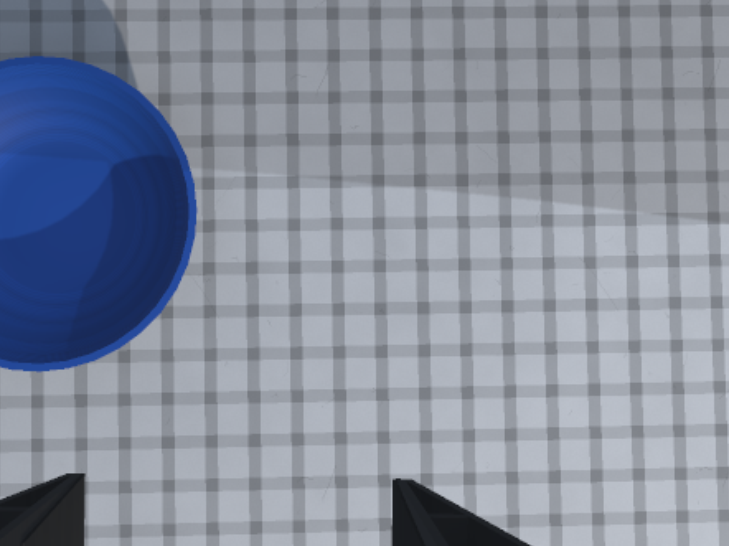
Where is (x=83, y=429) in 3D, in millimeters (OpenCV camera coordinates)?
(-119, 66, 319)

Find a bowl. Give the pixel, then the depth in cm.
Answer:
(37, 213), 31.1 cm

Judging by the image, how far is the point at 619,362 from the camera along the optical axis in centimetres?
34.6

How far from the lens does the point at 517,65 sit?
339mm

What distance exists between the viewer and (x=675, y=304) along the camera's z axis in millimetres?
349

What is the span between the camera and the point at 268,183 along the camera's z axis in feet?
1.072

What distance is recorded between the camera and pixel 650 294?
13.67 inches

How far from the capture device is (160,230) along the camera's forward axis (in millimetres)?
309

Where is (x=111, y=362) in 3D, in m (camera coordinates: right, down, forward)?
(-0.107, 0.038, 0.320)

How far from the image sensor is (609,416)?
346 mm

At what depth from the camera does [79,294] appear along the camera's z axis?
1.026 feet

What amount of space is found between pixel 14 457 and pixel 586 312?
0.251m
